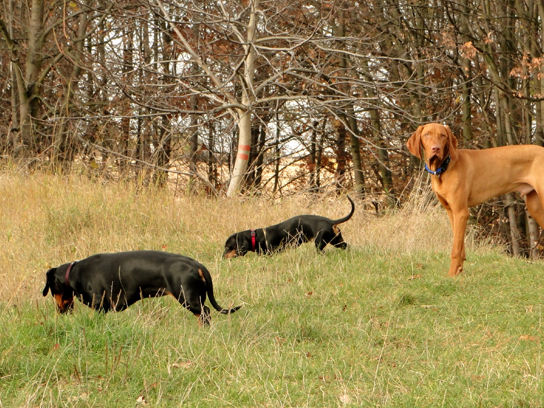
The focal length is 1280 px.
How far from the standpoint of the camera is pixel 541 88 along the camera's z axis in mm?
24930

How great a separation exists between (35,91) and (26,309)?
71.7 ft

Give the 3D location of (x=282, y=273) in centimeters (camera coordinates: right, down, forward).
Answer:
(12, 78, 1428)

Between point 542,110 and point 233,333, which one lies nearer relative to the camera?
point 233,333

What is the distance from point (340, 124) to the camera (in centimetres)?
3919

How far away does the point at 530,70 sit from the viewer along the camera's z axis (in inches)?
822

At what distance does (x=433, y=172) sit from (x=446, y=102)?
2081 centimetres

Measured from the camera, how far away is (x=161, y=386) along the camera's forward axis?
704cm

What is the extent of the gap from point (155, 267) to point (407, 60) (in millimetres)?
10733

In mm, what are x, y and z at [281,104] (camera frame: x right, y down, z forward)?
(221, -2287, 29251)

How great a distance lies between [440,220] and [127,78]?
599 cm

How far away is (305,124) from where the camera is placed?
106 feet

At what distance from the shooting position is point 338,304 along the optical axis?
11.8m

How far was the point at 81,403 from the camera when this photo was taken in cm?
656

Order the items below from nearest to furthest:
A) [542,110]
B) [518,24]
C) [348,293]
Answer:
[348,293] → [542,110] → [518,24]

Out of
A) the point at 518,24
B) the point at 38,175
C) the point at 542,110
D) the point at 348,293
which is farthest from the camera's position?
the point at 518,24

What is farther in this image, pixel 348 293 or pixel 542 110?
pixel 542 110

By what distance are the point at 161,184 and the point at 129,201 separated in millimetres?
3189

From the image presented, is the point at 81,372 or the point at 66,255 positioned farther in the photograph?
the point at 66,255

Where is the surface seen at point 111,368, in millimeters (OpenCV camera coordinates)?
(-918, 941, 7325)

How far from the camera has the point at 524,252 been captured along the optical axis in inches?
1257

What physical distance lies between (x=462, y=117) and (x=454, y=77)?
3.41 meters

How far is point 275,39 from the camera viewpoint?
22206 millimetres
